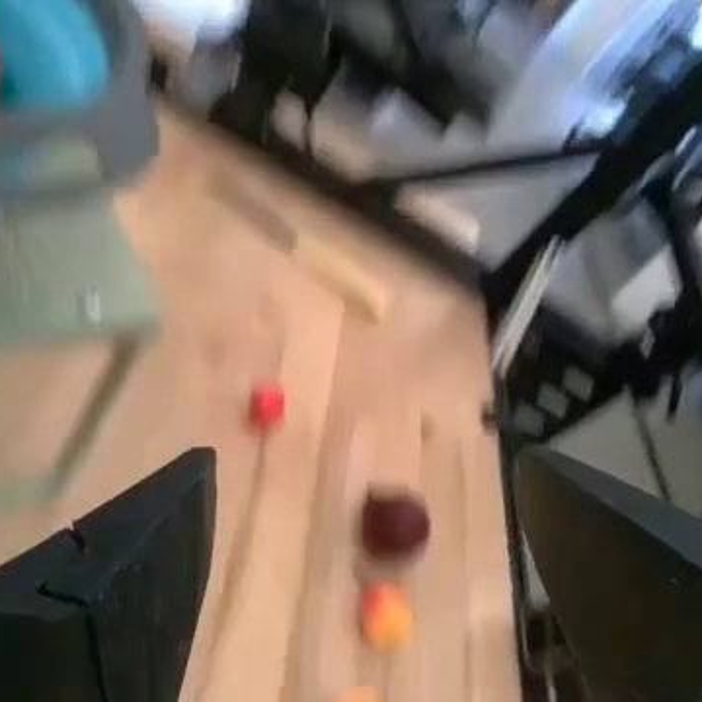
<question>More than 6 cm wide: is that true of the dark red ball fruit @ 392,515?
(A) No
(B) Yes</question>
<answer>(A) No</answer>
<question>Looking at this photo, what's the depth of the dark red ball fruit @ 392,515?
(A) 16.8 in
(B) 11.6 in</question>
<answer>(A) 16.8 in</answer>
